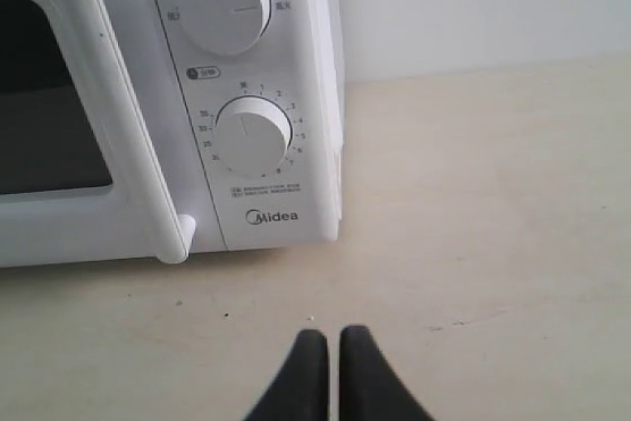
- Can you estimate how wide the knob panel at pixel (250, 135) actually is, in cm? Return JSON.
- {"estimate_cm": 4.5}
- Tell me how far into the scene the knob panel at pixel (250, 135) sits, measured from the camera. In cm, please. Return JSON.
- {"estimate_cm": 32.8}
